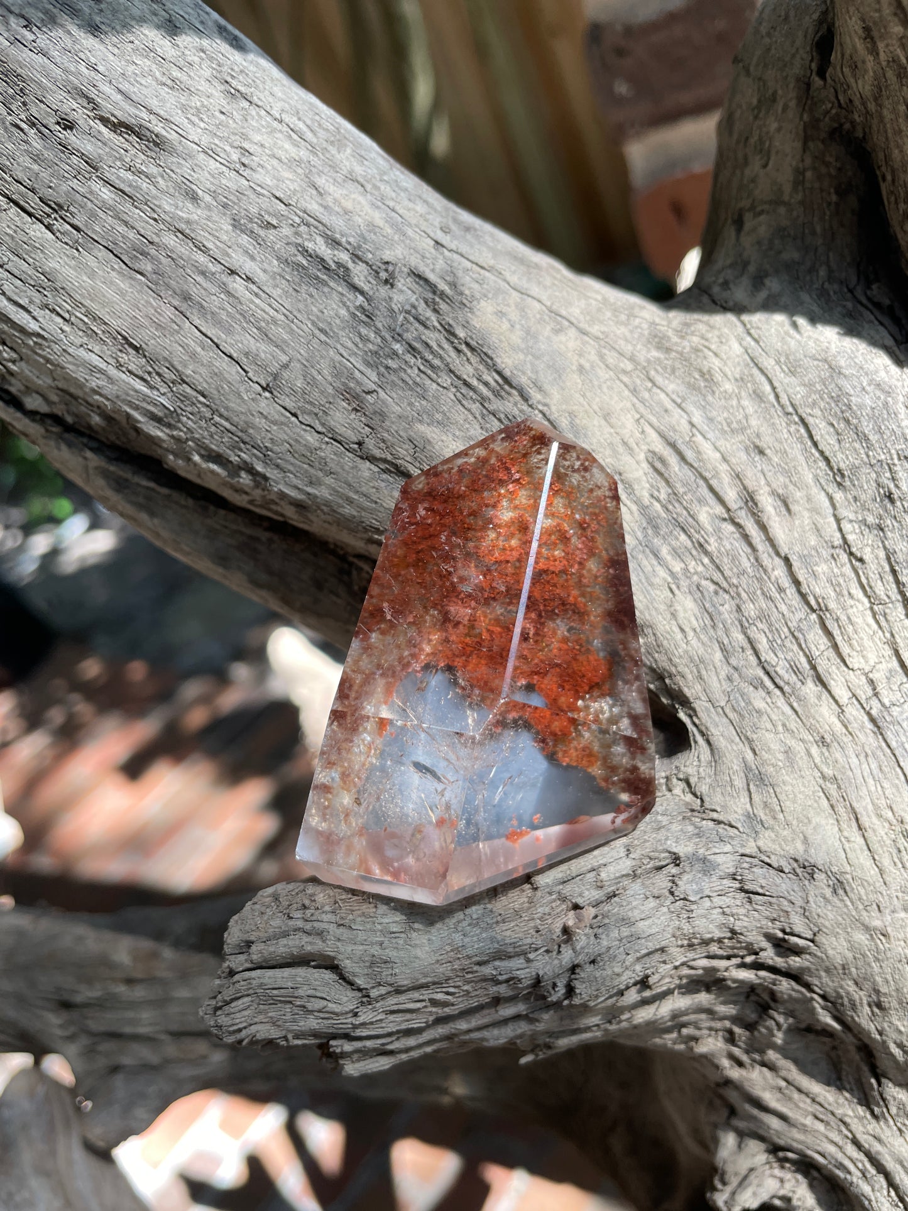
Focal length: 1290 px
How far is the garden quartz crystal from where the picture was taken, in centimetres? 16.5
Does a 6 cm opening suffice to grasp the garden quartz crystal across its width? True or false? true
Measure longest side of the garden quartz crystal. I need it in centimetres. 6.2
